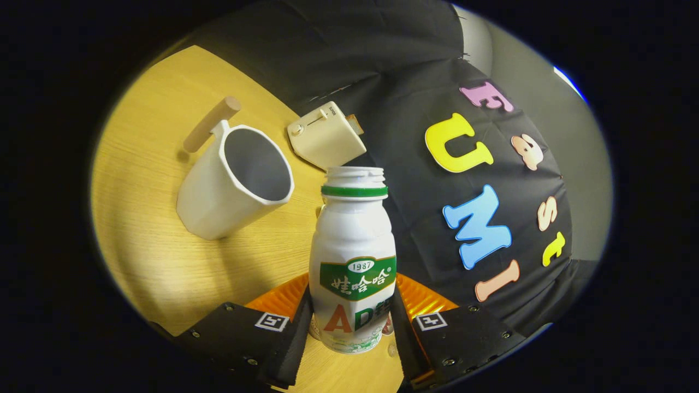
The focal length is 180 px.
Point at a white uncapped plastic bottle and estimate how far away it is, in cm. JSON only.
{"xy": [353, 256], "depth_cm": 8.7}
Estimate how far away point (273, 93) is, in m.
0.546
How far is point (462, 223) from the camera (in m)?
0.620
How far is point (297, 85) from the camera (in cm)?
57.1
